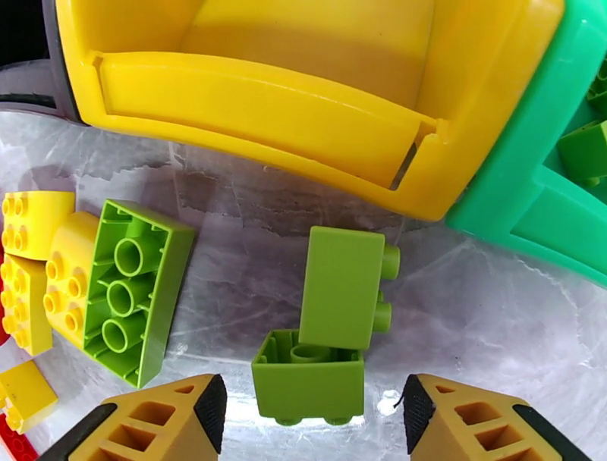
If the gripper was sweeping rightward in the camera view to line up with the lime green lego located at (142, 247) and stopped now, which describes its error, overshot or stopped short?
Answer:
overshot
Would a left-to-right scan of this photo reach the lime green lego located at (142, 247) before the square green brick located at (344, 308)?
Answer:
yes
